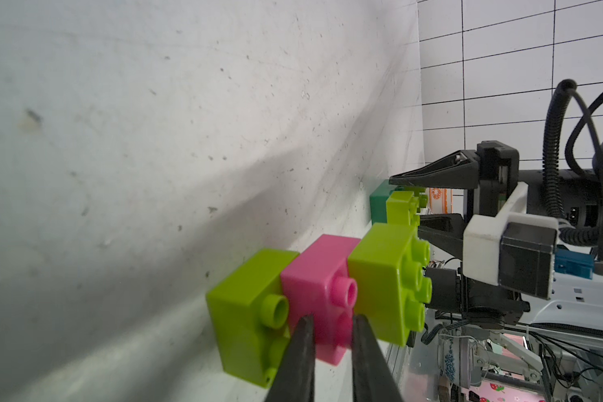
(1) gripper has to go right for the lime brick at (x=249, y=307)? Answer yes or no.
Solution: no
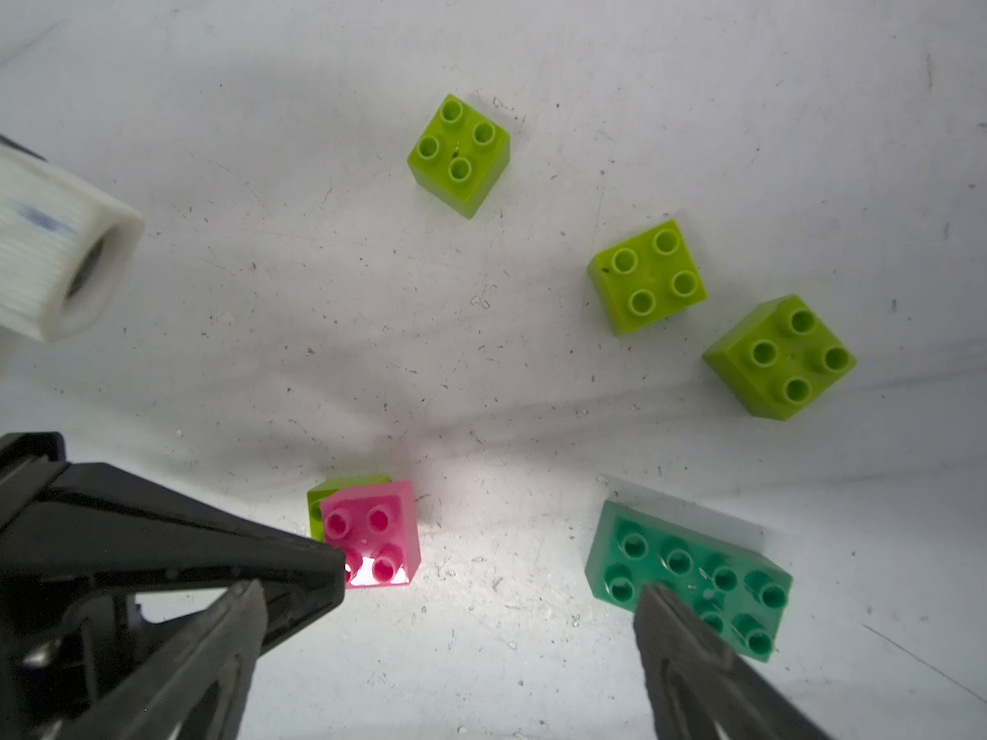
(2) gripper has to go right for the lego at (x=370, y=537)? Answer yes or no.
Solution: no
